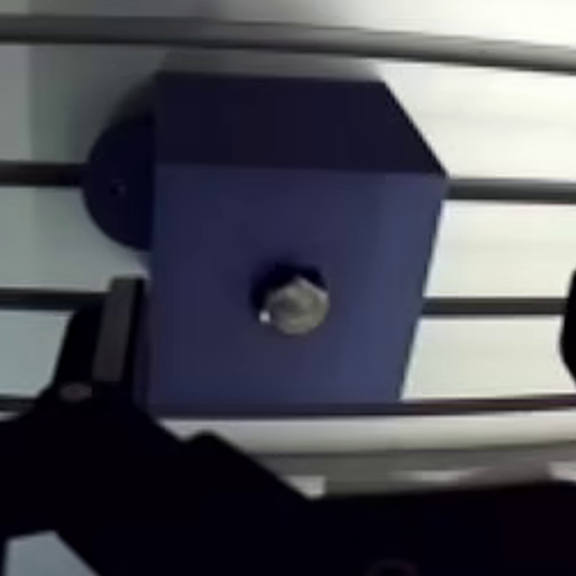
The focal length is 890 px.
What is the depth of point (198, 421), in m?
0.338
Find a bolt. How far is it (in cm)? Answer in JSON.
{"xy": [294, 306], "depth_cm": 23.0}
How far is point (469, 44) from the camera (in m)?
0.282
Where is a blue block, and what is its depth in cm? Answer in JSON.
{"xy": [274, 170], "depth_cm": 21.7}
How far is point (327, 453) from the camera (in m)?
0.354
